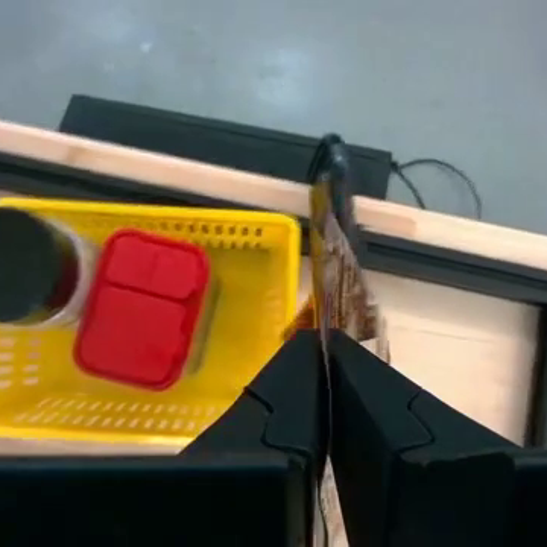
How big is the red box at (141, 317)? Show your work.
Physical span ≈ 6.3 cm
Edges: (124, 382), (162, 238)
Span in pixels = √((162 − 124)² + (382 − 238)²) = 149 px
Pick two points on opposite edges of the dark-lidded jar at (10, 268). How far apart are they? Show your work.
Physical span ≈ 4.2 cm
Edges: (10, 208), (10, 322)
Span in pixels = 322 − 208 = 114 px
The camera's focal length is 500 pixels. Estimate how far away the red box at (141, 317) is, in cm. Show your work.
Depth = focal length × physical span / span in pixels = 500 × 6.3 / 149 = 21.1 cm
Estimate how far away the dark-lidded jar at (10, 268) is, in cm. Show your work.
Depth = focal length × physical span / span in pixels = 500 × 4.2 / 114 = 18.4 cm
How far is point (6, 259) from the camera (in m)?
0.179
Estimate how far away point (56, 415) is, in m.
0.250
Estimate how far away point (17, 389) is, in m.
0.257
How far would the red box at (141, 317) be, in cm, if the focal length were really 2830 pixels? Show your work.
Depth = focal length × physical span / span in pixels = 2830 × 6.3 / 149 = 119.7 cm
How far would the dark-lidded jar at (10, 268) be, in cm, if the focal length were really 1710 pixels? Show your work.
Depth = focal length × physical span / span in pixels = 1710 × 4.2 / 114 = 63.0 cm
